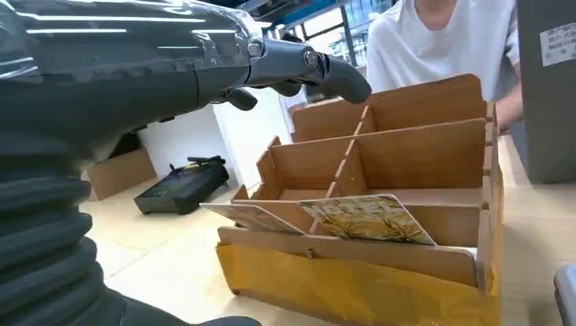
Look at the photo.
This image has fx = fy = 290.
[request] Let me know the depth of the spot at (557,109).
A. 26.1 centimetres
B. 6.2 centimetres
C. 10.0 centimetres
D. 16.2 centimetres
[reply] A
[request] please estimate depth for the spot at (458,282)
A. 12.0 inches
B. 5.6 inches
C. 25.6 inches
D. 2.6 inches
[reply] B
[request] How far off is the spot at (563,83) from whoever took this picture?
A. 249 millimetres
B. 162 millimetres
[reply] A
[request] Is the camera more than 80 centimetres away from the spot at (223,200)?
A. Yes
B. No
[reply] B
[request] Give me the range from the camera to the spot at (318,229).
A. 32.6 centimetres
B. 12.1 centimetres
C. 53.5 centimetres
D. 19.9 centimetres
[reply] D
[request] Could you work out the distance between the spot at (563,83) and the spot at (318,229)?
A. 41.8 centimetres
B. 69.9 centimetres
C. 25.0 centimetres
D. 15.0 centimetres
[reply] C
